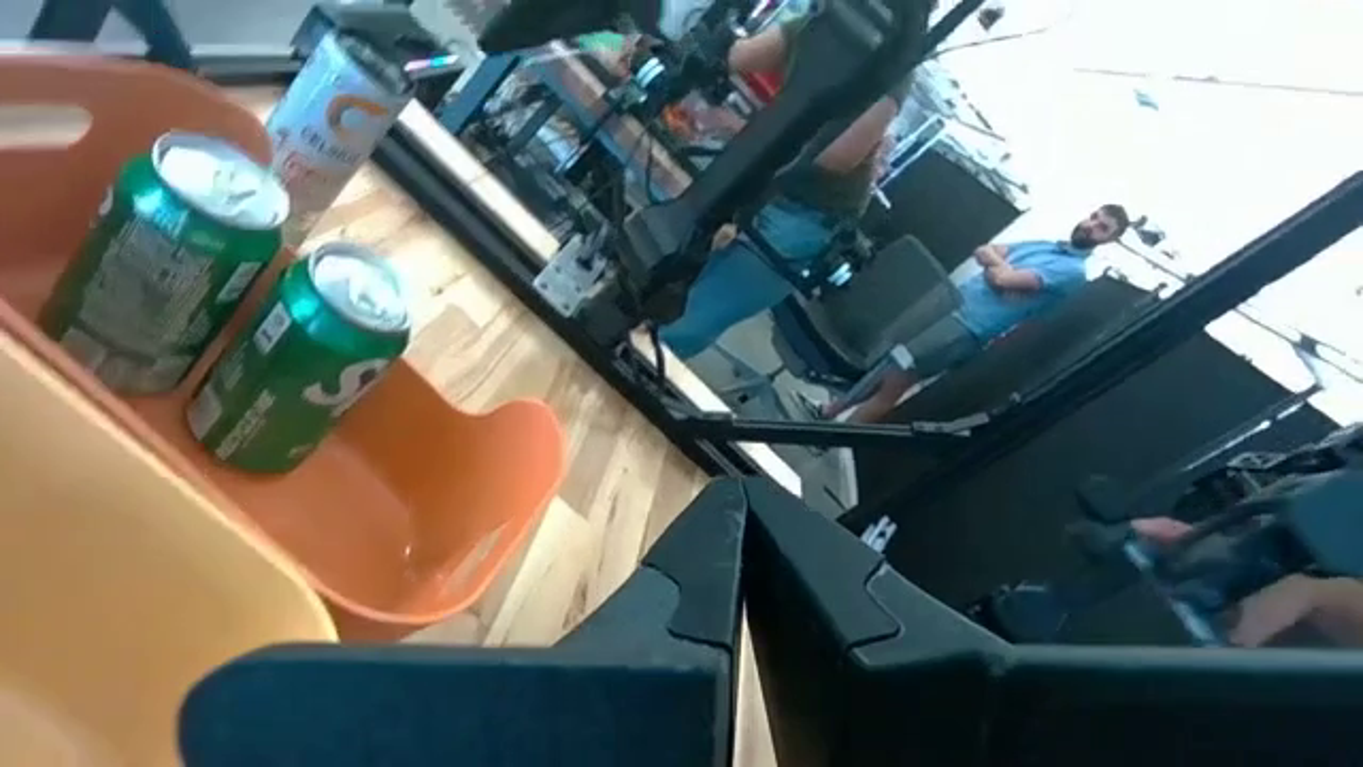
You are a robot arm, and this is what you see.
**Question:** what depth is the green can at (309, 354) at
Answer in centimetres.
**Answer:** Maybe 31.2 centimetres.

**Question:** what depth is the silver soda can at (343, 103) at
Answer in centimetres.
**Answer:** Maybe 41.2 centimetres.

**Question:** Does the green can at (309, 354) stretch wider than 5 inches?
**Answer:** no

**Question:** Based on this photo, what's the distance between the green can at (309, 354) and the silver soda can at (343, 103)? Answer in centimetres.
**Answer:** Best guess: 18.8 centimetres.

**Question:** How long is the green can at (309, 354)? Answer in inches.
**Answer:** That's around 5.0 inches.

